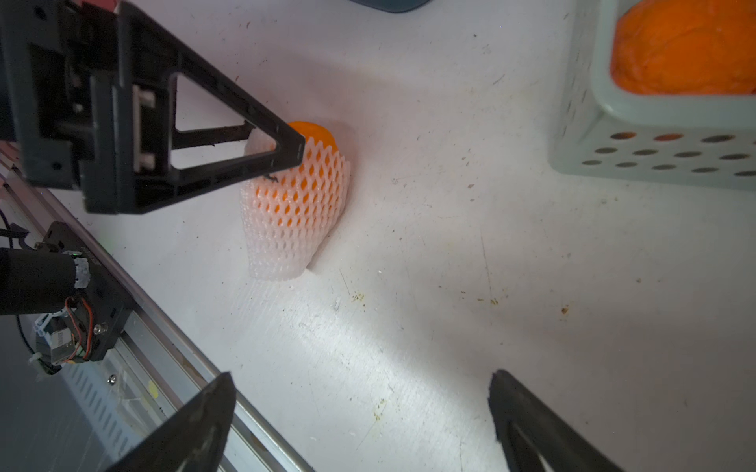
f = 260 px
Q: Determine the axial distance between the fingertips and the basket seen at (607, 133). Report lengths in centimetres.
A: 6 cm.
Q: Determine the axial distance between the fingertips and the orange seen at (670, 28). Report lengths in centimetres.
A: 8 cm.
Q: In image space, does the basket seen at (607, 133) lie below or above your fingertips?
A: Above.
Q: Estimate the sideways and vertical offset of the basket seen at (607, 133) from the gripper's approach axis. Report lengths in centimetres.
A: 10 cm to the right and 7 cm up.
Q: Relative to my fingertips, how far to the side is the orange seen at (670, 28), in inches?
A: 5 in to the right.
